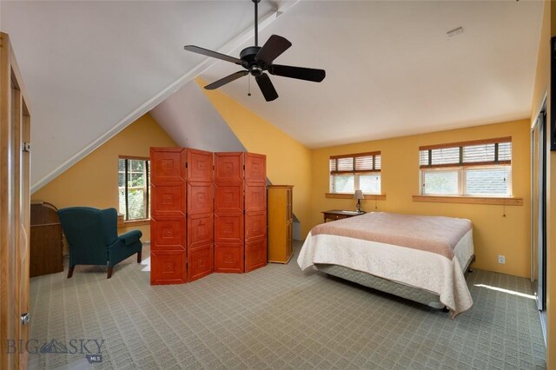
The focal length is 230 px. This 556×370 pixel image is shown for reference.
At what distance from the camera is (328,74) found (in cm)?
317

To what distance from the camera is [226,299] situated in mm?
2906

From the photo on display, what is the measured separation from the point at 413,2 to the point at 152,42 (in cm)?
234

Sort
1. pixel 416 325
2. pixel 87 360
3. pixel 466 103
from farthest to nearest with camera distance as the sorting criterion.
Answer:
1. pixel 466 103
2. pixel 416 325
3. pixel 87 360

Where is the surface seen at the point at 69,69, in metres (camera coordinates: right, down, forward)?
(-1.71, -0.95, 1.92)

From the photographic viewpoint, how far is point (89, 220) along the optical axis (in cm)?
338

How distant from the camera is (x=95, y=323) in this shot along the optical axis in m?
2.40

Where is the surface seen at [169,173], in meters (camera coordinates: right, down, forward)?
(-1.55, -0.17, 3.35)

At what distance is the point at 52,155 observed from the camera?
283cm

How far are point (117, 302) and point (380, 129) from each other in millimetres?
4948

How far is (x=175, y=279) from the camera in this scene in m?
3.36

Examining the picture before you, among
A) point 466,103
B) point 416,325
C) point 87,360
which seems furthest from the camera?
point 466,103

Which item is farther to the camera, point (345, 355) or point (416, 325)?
point (416, 325)

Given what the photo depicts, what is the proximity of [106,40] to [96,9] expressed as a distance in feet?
0.93

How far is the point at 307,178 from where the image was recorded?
617cm

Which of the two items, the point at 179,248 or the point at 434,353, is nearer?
the point at 434,353

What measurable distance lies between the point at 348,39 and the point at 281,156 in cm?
294

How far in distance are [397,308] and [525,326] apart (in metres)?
1.12

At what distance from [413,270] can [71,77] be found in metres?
3.79

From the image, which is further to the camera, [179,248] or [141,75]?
[179,248]

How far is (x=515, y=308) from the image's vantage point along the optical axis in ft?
8.59

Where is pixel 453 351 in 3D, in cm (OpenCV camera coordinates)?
(149, 141, 198)

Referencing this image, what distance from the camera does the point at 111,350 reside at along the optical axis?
2012mm
